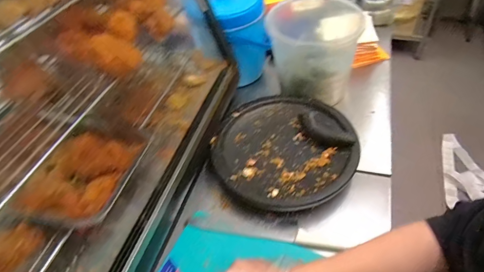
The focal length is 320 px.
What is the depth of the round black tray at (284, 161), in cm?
79.2
